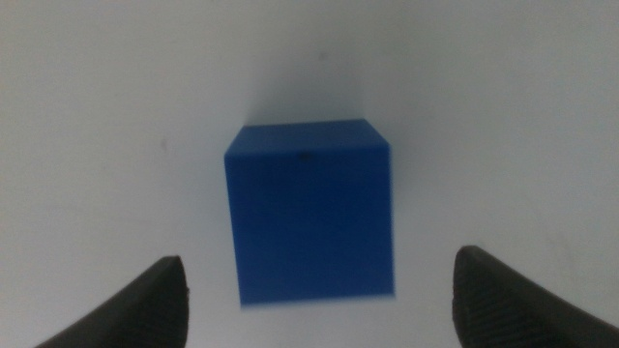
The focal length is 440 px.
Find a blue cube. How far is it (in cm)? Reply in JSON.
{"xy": [311, 210], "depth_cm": 13.4}
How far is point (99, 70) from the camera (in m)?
0.17
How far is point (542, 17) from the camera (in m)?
0.17
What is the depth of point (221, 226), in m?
0.19
